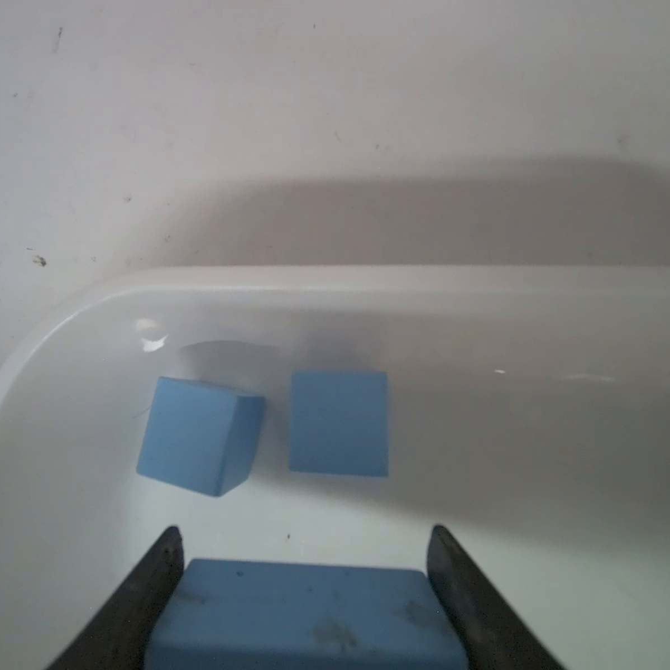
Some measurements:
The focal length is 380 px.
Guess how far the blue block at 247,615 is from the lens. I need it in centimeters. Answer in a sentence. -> Relative to the camera, the blue block at 247,615 sits at a depth of 7.8 centimeters.
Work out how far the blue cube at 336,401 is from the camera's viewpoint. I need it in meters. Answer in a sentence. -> Relative to the camera, the blue cube at 336,401 sits at a depth of 0.115 meters.
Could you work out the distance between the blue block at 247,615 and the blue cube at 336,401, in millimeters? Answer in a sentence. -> The straight-line distance between the blue block at 247,615 and the blue cube at 336,401 is 55 millimeters.
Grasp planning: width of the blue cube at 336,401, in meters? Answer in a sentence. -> A grasp on the blue cube at 336,401 requires a jaw opening of about 0.029 meters.
